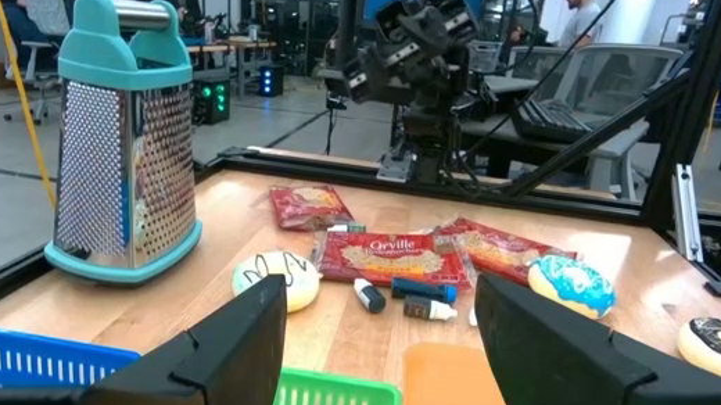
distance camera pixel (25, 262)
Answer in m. 0.416 m.
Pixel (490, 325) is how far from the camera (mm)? 100 mm.
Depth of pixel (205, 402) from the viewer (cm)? 5.7 cm.
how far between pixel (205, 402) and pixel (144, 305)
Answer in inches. 15.6 in.
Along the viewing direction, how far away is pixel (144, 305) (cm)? 40.3 cm.
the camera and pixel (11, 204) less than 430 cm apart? Yes.
